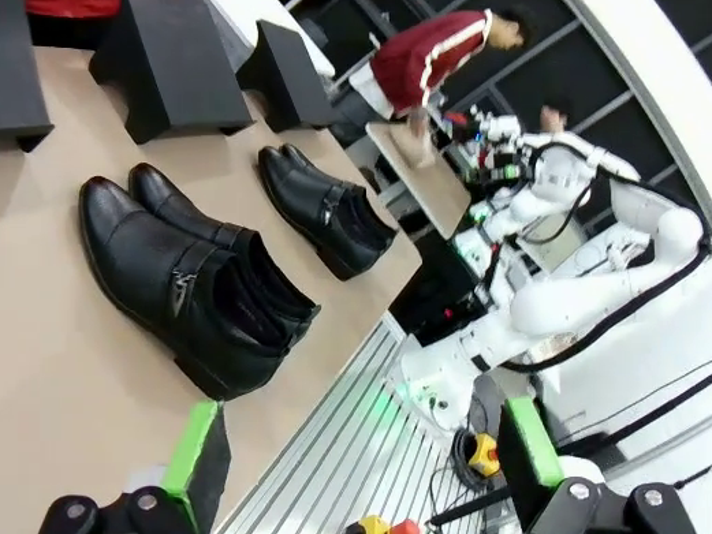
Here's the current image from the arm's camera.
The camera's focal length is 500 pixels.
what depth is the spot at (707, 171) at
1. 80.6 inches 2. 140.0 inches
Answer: 2
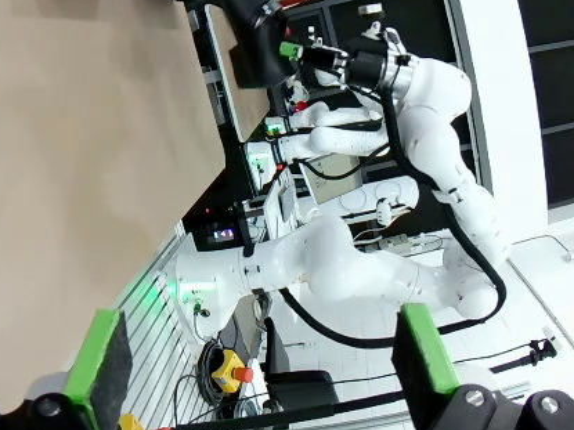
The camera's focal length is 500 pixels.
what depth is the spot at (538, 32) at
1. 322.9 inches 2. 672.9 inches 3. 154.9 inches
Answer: 3
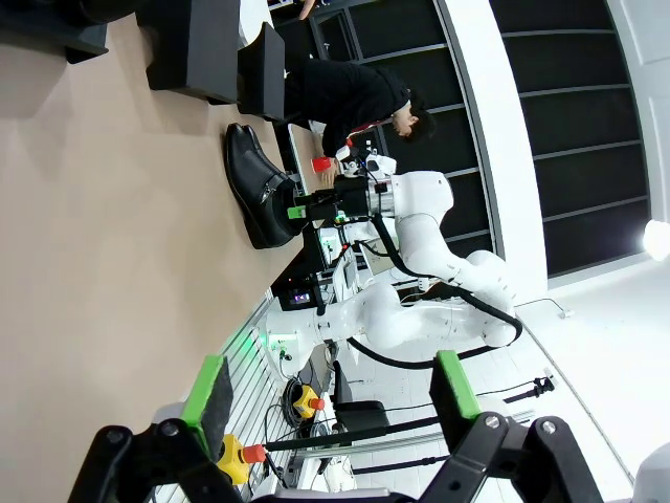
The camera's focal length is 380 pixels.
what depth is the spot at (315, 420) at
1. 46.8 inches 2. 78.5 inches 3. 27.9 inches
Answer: 1
